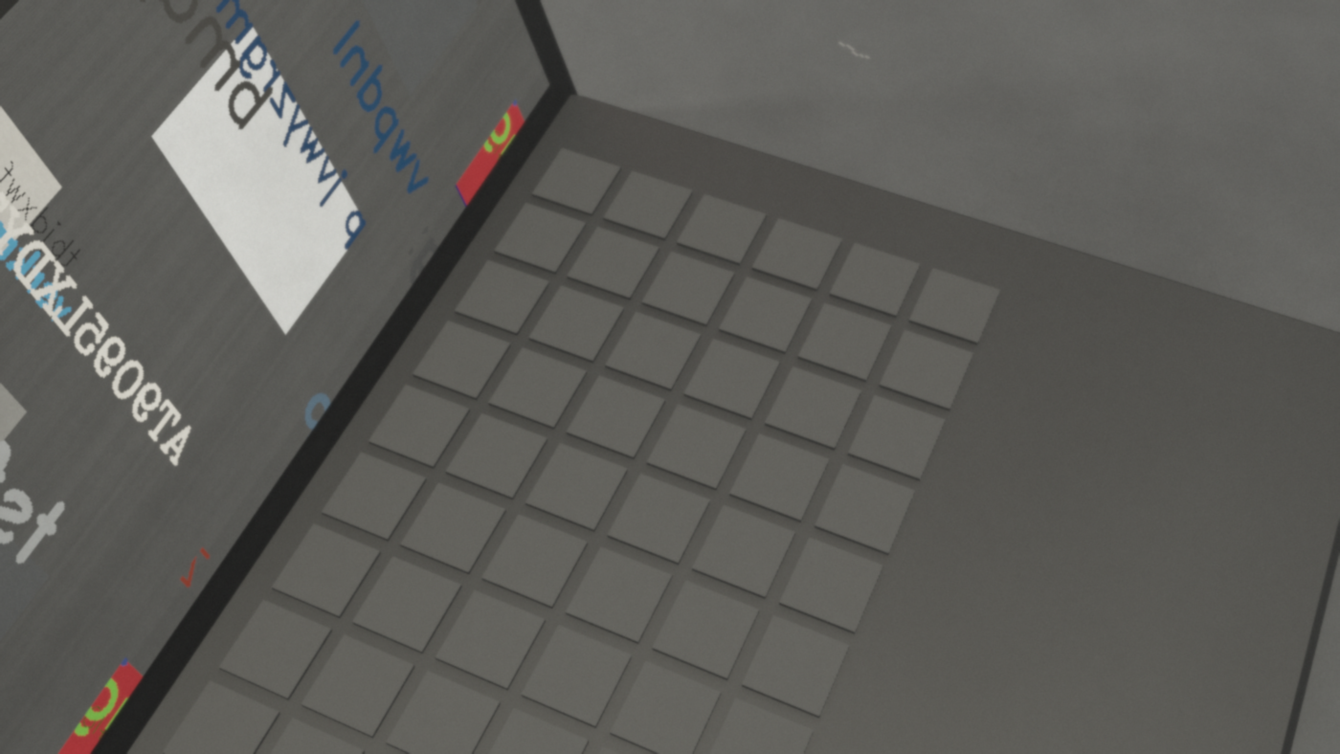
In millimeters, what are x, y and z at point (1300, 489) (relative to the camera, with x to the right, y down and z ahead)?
(130, 23, 321)

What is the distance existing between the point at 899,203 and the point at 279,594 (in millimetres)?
167

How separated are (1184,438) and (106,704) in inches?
8.74

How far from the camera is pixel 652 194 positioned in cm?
37.1

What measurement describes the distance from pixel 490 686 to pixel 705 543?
5.2 centimetres

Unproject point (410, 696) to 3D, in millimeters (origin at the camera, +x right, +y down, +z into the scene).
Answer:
(-50, 62, 302)

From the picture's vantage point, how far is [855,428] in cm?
33.3

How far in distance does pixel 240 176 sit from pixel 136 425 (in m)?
0.051

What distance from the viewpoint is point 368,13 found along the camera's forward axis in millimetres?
320

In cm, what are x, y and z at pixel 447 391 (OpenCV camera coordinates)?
(-4.9, 0.3, 34.2)

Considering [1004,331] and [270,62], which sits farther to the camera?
[1004,331]

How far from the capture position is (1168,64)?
1.339 ft

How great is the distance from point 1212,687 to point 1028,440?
6.3 centimetres

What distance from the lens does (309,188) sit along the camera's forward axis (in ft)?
1.028

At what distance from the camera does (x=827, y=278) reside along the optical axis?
356 mm

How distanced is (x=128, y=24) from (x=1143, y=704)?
0.727 feet

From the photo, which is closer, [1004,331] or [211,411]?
[211,411]

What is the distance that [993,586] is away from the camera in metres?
0.311

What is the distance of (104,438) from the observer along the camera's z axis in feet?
0.912

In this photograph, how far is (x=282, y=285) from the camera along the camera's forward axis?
0.311 m
